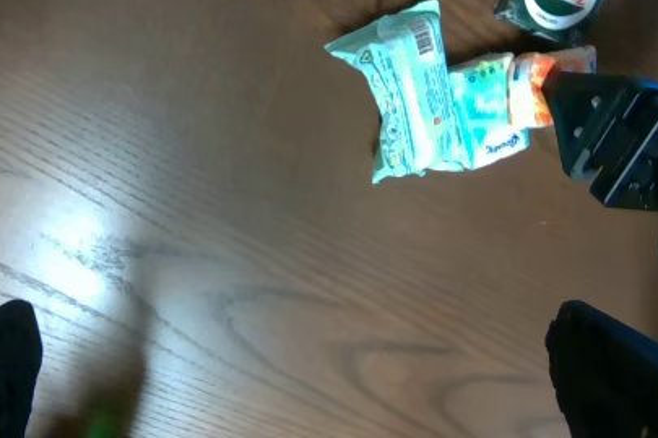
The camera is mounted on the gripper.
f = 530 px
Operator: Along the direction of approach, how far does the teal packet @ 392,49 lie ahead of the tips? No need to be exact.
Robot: Roughly 27cm ahead of the tips.
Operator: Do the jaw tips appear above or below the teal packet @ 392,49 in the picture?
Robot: In the picture, the jaw tips are below the teal packet @ 392,49.
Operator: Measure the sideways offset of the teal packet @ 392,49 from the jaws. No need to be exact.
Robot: My estimate is 7cm to the right.
